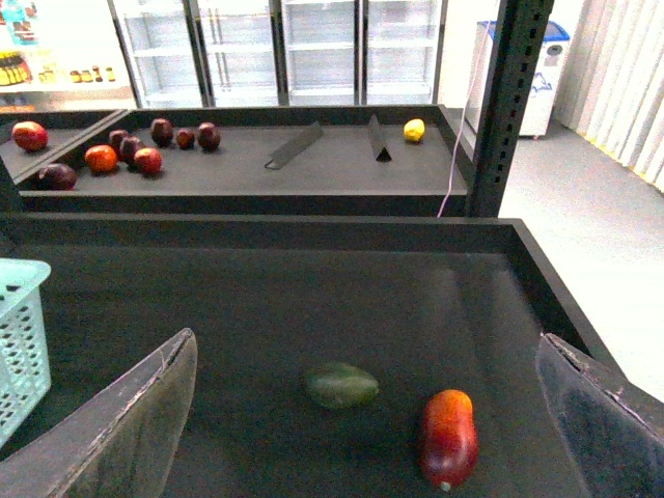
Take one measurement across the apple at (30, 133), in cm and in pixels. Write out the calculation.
True size ≈ 10.1 cm
Edge pixels: (30, 121), (30, 150)
Size in pixels = 150 - 121 = 29 px
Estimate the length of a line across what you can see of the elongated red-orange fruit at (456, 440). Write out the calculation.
True size ≈ 6.2 cm
Edge pixels: (421, 440), (477, 440)
Size in pixels = 477 - 421 = 56 px
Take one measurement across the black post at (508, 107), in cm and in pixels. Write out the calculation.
True size ≈ 7.2 cm
Edge pixels: (483, 101), (523, 111)
Size in pixels = √((523 - 483)² + (111 - 101)²) = 41 px
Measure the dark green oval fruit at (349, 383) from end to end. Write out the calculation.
True size ≈ 8.9 cm
Edge pixels: (307, 390), (375, 379)
Size in pixels = √((375 - 307)² + (390 - 379)²) = 69 px
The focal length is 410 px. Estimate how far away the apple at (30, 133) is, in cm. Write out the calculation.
Depth = focal length × true size / size in pixels = 410 × 10.1 / 29 = 142.8 cm
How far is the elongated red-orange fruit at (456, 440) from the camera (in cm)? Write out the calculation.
Depth = focal length × true size / size in pixels = 410 × 6.2 / 56 = 45.4 cm
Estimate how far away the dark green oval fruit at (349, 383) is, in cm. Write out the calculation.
Depth = focal length × true size / size in pixels = 410 × 8.9 / 69 = 52.9 cm
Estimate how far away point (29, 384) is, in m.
0.523
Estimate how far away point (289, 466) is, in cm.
48.1
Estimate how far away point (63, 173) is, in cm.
110.6
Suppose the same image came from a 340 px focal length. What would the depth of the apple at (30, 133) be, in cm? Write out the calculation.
Depth = focal length × true size / size in pixels = 340 × 10.1 / 29 = 118.4 cm
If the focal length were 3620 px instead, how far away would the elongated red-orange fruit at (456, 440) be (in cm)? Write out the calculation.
Depth = focal length × true size / size in pixels = 3620 × 6.2 / 56 = 400.8 cm
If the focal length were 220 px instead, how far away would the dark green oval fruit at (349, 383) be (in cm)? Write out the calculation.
Depth = focal length × true size / size in pixels = 220 × 8.9 / 69 = 28.4 cm
